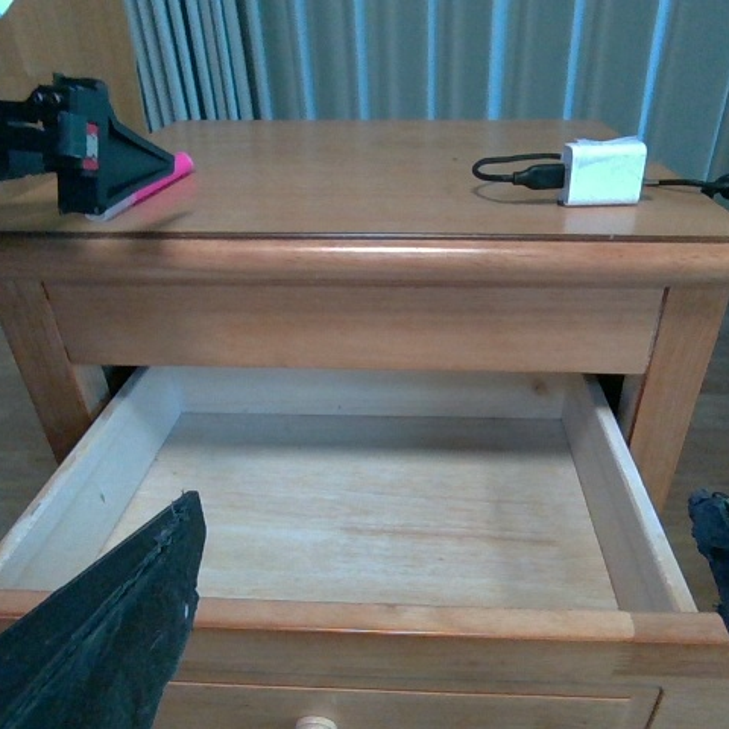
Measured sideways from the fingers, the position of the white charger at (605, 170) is 12.3 cm right.
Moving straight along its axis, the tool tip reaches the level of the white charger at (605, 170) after 31.1 cm.
